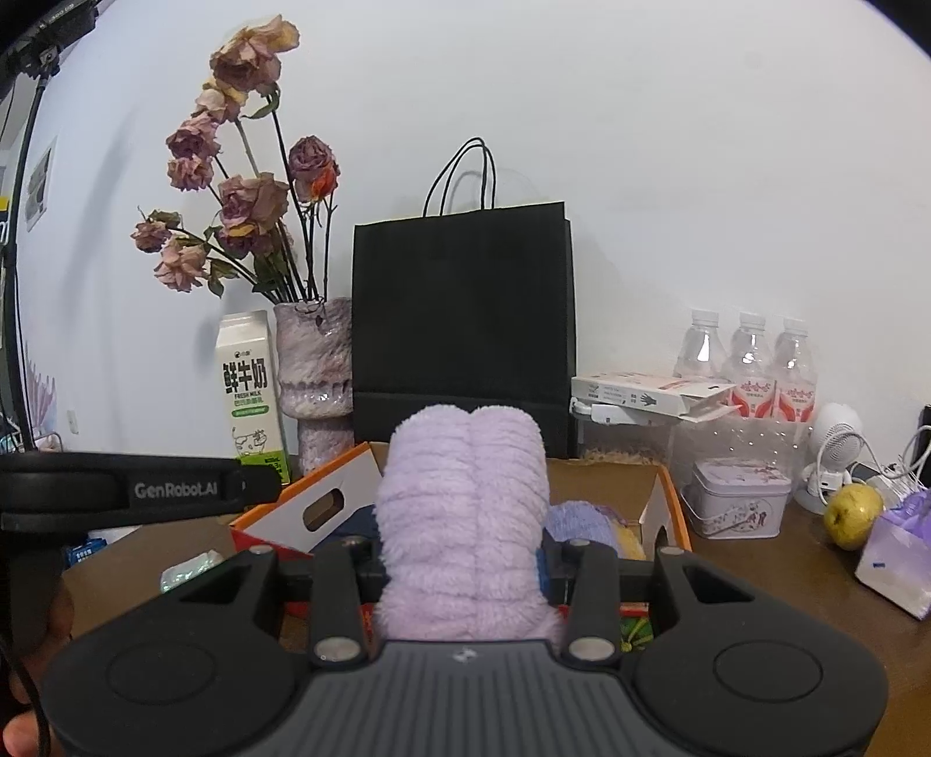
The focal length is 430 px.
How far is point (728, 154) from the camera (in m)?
0.38
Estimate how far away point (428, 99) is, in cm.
48.0
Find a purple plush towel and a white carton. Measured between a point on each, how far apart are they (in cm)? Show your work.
Purple plush towel: at (464, 495), depth ~ 9.5 cm
White carton: at (244, 340), depth ~ 49.0 cm
Gap across the image ~ 30.5 cm
Depth gap = 49.0 - 9.5 = 39.5 cm
Total distance = sqrt(gap across the image**2 + depth gap**2) = sqrt(30.5**2 + 39.5**2) = 49.9 cm
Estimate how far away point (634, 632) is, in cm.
20.1
